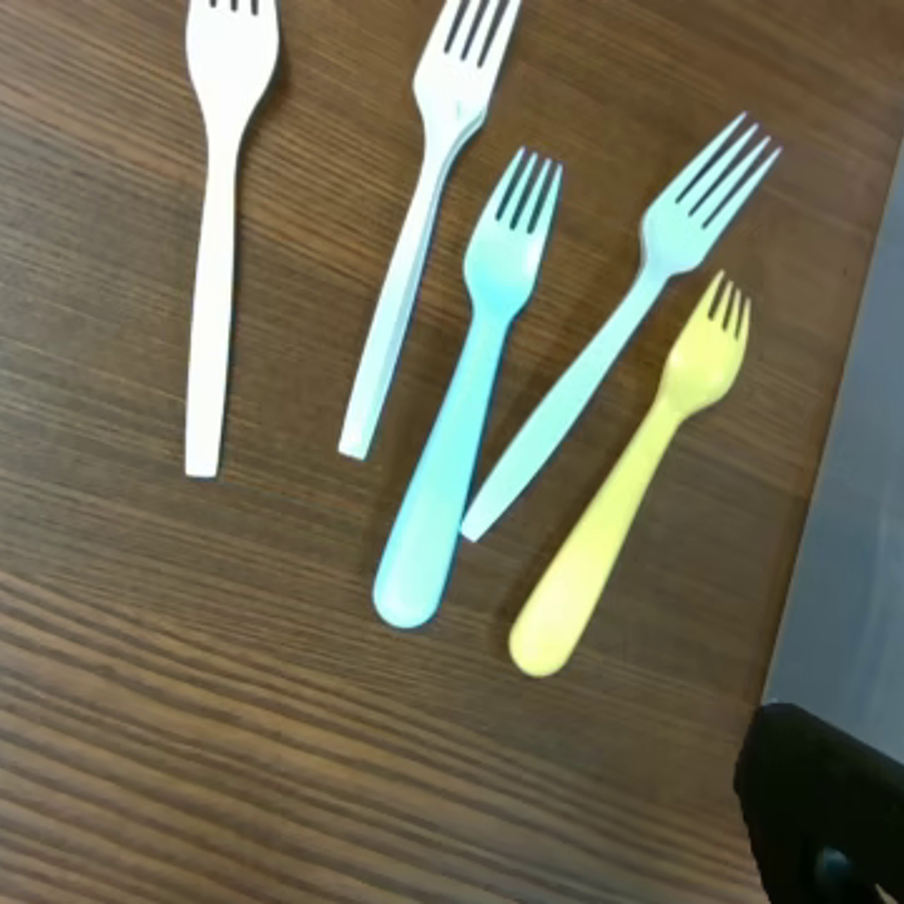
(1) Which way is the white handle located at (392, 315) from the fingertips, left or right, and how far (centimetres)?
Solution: 1.0 to the right
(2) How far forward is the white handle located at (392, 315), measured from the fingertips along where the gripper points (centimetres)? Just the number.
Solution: 18.4
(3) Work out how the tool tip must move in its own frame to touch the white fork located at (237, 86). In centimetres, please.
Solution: 3.8 to the left; 6.4 up; 20.0 forward
